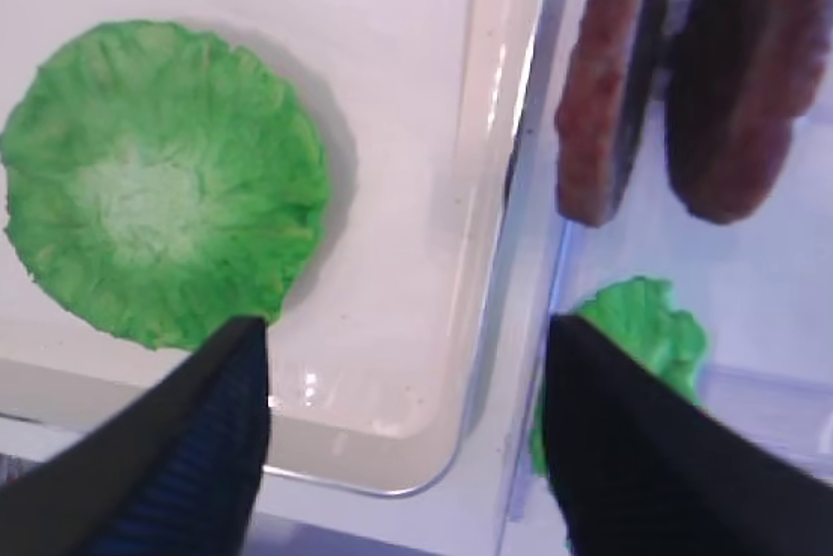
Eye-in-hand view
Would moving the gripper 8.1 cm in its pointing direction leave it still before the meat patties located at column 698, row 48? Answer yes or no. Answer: yes
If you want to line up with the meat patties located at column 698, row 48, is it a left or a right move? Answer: right
